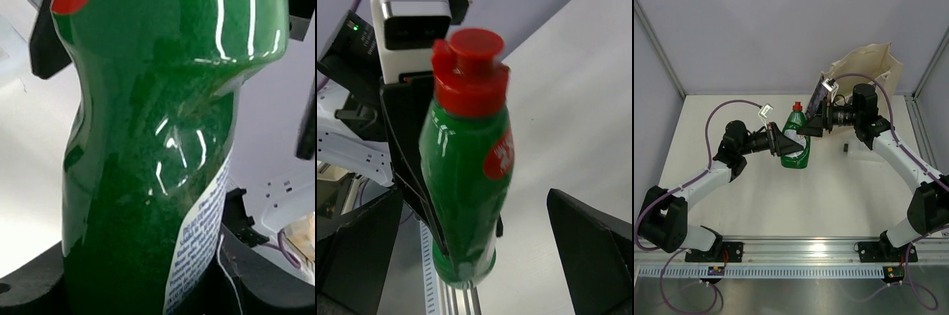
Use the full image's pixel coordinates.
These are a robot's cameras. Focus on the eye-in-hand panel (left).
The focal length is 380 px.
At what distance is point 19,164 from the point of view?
457 millimetres

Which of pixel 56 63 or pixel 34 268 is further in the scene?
pixel 56 63

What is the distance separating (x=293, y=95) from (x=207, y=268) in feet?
2.383

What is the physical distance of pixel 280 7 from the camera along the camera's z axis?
0.066m

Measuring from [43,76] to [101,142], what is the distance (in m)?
0.076

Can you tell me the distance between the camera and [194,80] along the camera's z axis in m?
0.062

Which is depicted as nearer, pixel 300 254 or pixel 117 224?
pixel 117 224

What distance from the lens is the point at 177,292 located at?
7.7cm

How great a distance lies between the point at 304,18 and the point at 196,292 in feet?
0.470

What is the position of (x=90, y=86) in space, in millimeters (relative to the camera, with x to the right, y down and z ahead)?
(-11, -12, 65)

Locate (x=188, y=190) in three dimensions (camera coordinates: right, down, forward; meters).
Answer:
(0.006, 0.006, 0.069)

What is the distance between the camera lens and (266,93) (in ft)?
2.502

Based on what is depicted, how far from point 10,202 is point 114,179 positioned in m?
0.389

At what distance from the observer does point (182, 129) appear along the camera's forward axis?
0.212 feet

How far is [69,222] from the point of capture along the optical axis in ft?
0.247

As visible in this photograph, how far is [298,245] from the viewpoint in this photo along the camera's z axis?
3.079 feet
